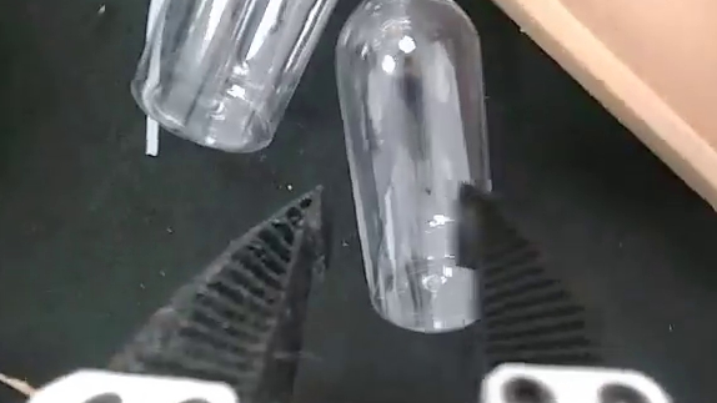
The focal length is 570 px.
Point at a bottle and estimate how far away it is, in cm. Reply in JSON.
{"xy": [407, 46], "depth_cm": 15.1}
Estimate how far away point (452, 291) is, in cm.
16.4
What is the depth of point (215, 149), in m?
0.192
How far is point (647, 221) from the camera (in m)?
0.212
